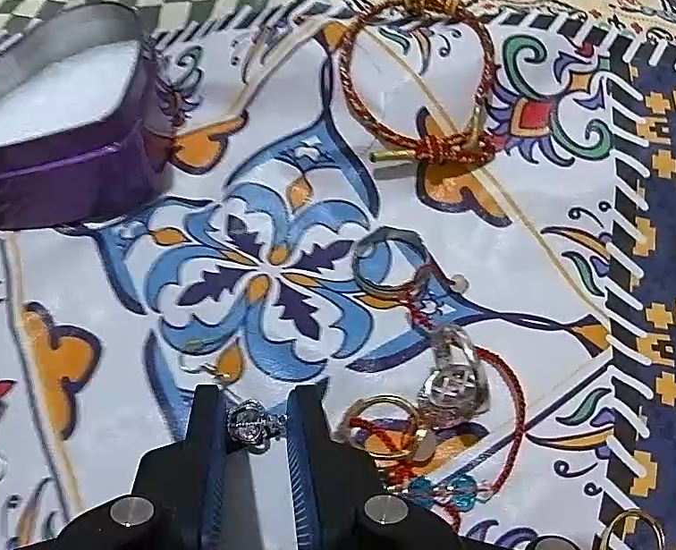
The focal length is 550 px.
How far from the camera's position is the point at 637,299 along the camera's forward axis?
5.66 inches

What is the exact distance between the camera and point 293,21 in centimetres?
18.3

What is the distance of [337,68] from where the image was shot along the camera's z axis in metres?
0.17

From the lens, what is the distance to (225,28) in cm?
19.9

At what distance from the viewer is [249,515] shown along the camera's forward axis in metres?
0.11

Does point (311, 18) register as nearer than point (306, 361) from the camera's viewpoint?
No

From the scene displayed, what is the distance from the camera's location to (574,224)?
152 mm

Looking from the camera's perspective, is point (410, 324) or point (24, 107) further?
point (24, 107)

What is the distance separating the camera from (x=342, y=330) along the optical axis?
13.8cm

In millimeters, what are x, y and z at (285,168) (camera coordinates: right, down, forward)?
(-16, -33, 170)

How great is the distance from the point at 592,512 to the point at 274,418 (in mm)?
79

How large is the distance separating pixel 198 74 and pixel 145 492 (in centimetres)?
16.3

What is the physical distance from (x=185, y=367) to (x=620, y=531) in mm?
115

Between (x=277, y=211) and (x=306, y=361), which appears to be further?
(x=277, y=211)

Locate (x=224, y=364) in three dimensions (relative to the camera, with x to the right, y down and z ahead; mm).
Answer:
(-28, 22, 133)

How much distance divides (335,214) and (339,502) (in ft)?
0.32

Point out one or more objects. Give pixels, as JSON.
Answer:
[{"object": "small silver ring", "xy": [250, 425]}, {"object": "gold ring", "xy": [633, 541]}, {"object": "red-and-gold braided bracelet", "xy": [420, 84]}, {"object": "red cord", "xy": [520, 410]}]

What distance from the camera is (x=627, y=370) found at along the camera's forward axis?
0.13 m
